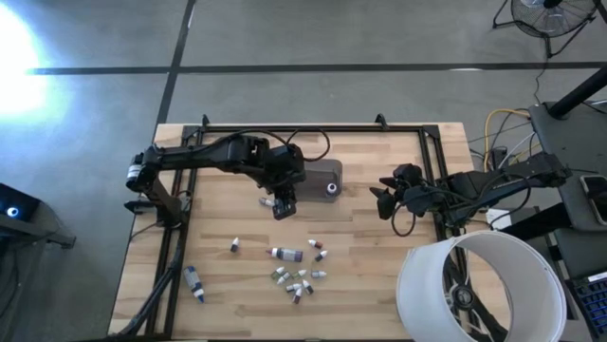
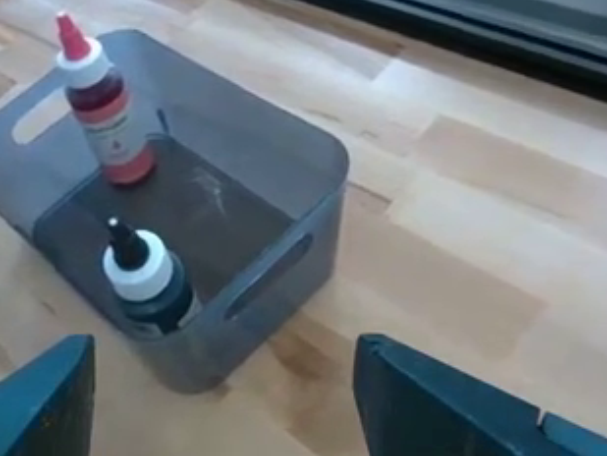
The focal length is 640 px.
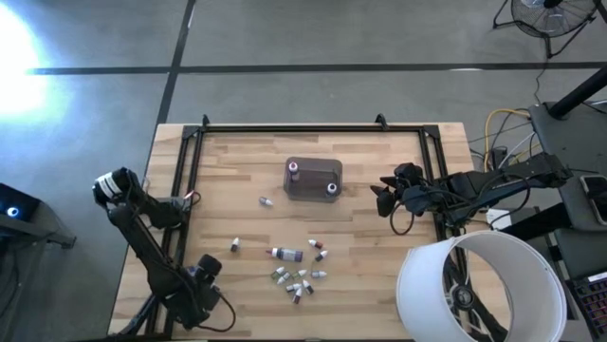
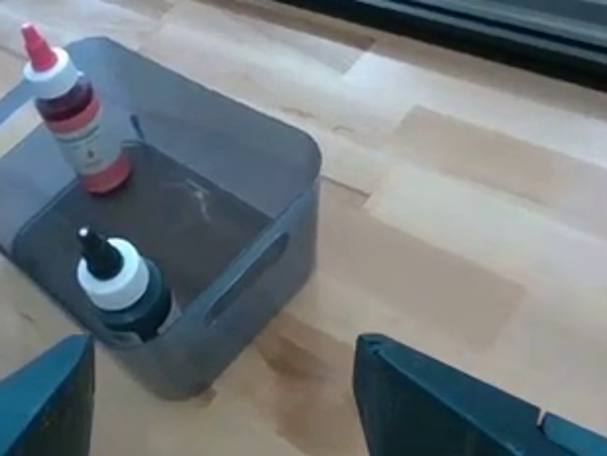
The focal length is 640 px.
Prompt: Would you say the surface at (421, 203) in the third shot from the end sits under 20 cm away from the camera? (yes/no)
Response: no

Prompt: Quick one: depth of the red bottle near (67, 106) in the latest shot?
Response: around 34.9 cm

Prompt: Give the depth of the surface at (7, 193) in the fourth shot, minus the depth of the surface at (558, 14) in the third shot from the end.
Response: -13.1 cm

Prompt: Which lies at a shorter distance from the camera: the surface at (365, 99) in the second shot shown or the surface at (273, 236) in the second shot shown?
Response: the surface at (273, 236) in the second shot shown

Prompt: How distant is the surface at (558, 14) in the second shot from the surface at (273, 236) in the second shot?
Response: around 28.6 cm

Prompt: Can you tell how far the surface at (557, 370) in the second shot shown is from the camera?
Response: around 32.4 cm

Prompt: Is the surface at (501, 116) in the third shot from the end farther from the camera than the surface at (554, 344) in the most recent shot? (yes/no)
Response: yes

